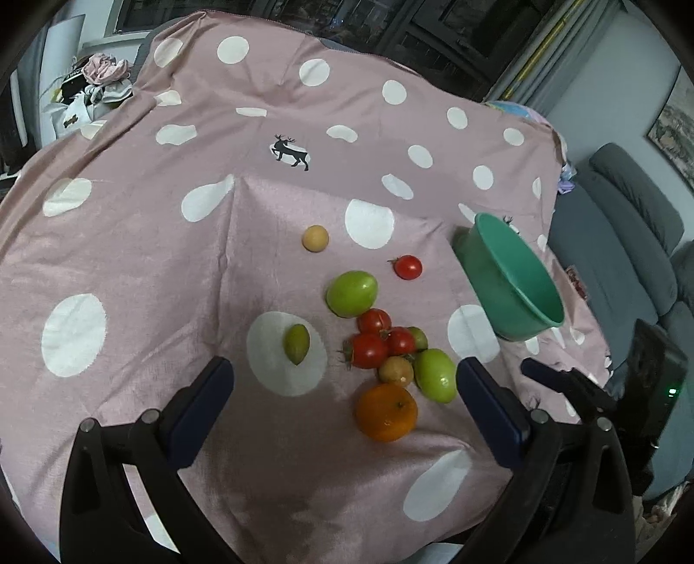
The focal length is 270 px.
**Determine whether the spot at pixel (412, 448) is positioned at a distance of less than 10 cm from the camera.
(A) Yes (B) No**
B

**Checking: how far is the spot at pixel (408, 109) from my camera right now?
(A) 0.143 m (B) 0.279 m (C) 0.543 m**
C

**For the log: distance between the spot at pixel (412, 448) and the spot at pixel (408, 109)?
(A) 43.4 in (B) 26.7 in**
B

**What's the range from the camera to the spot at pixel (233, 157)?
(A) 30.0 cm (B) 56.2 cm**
A

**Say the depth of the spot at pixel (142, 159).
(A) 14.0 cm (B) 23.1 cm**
B

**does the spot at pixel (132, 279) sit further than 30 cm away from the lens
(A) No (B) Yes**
A

